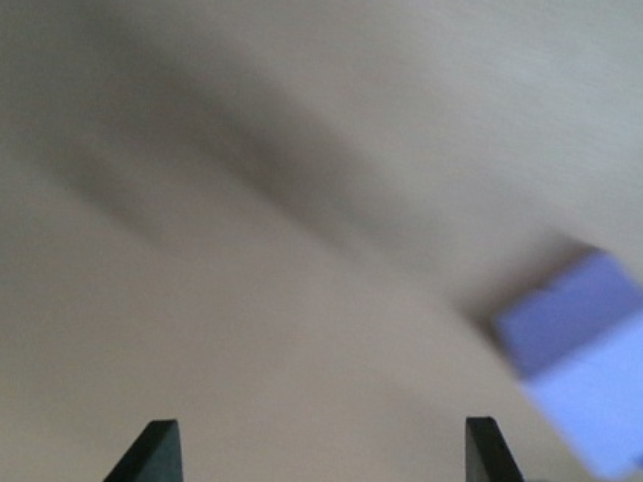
Which is further into the scene, the surface at 147,339 or the surface at 541,92? the surface at 147,339
Find the distance between the surface at 8,134 and the camera. 274 mm
Compute the depth of the surface at 225,456 in camera coordinates. 327 mm
